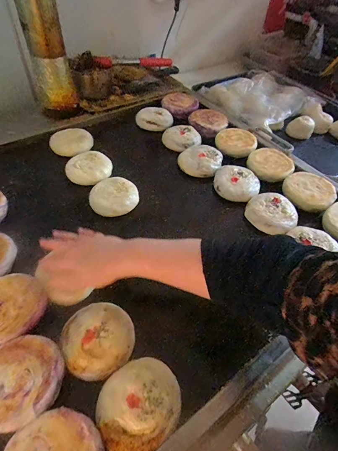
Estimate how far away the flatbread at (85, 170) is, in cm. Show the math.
Endpoints: (64, 168), (113, 168)
Actual span ≈ 10.8 cm
Span in pixels = 113 - 64 = 49 px
Focal length ≈ 280 px
Depth = focal length × actual span / span in pixels = 280 × 10.8 / 49 = 61.7 cm
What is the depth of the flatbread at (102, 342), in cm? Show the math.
Endpoints: (98, 302), (98, 381)
Actual span ≈ 11.0 cm
Span in pixels = 381 - 302 = 79 px
Depth = focal length × actual span / span in pixels = 280 × 11.0 / 79 = 39.0 cm
